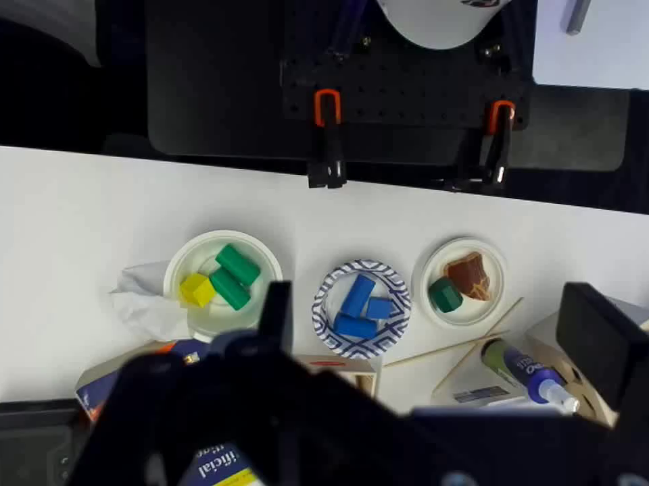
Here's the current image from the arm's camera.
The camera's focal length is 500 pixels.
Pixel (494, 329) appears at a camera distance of 82.5 cm.
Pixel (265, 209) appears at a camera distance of 71.7 cm.
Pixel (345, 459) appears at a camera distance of 8.0 cm.
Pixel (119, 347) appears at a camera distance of 70.3 cm.
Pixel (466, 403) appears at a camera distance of 79.1 cm.
